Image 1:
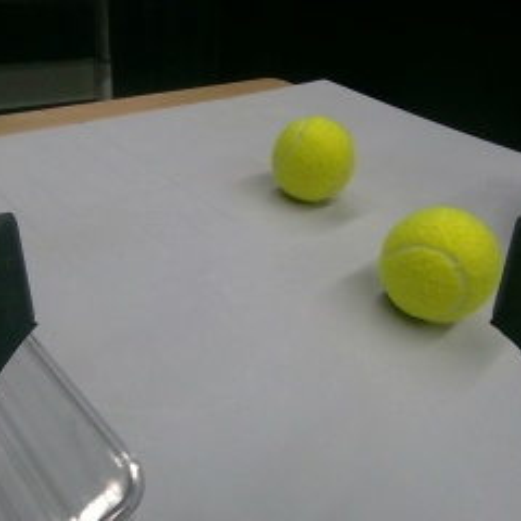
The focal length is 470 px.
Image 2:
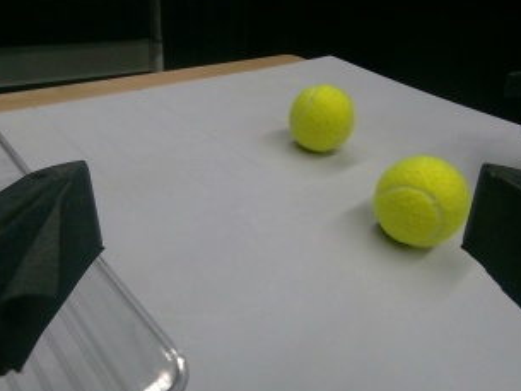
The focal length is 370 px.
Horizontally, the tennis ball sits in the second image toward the right.
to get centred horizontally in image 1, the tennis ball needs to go left.
